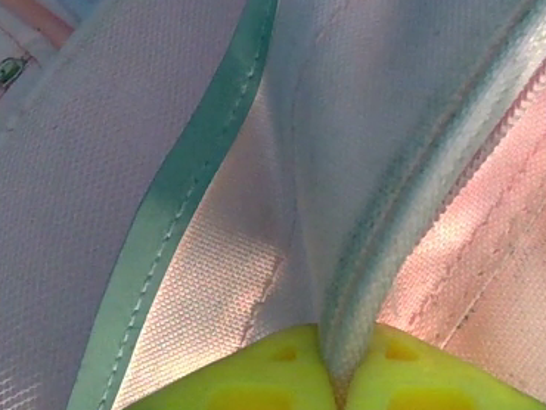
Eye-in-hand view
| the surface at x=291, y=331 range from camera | 9.0 centimetres |
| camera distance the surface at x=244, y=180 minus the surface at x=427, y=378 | 4.5 centimetres |
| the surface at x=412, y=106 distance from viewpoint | 8.6 centimetres |
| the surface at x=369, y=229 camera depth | 8.3 centimetres |
